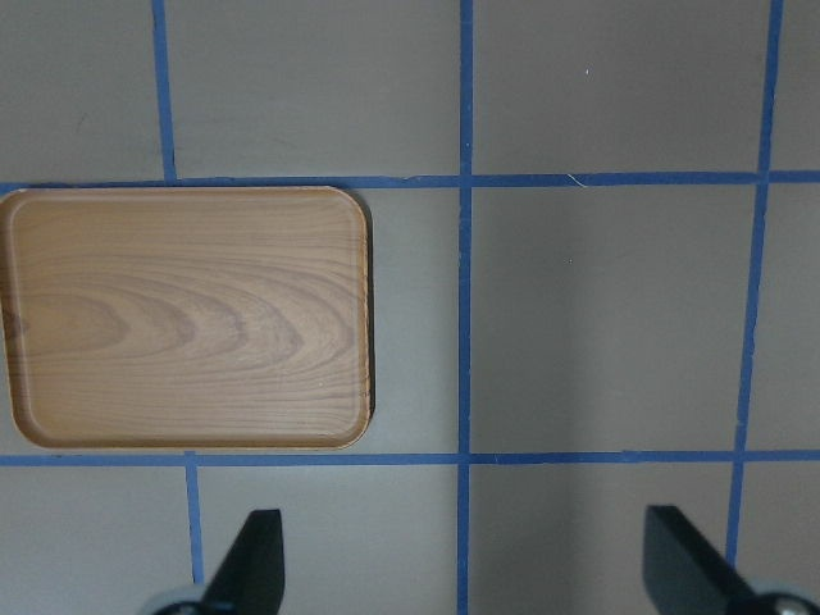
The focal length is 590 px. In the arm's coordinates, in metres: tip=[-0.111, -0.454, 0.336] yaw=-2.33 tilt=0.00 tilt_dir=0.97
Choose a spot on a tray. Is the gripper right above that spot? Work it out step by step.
Tray: at (187, 314)
Where the gripper would land: (432, 330)
Offset right in the image ≈ -0.209 m
Offset up in the image ≈ 0.018 m
Image right, in the arm's axes = (cos(yaw), sin(yaw)) = (cos(-2.33), sin(-2.33)) = (-0.688, -0.725)
Image up, in the arm's axes = (-sin(yaw), cos(yaw)) = (0.725, -0.688)
Move = offset right × image right + offset up × image up = -0.209 × (-0.688, -0.725) + 0.018 × (0.725, -0.688) = (0.157, 0.139) m
Goal = tip + move = (-0.111, -0.454) + (0.157, 0.139) = (0.046, -0.315) m
Length of the move = √(0.157² + 0.139²) = 0.210 m
Lined up (within 0.02 m)? 0.210 ≥ 0.02, so no
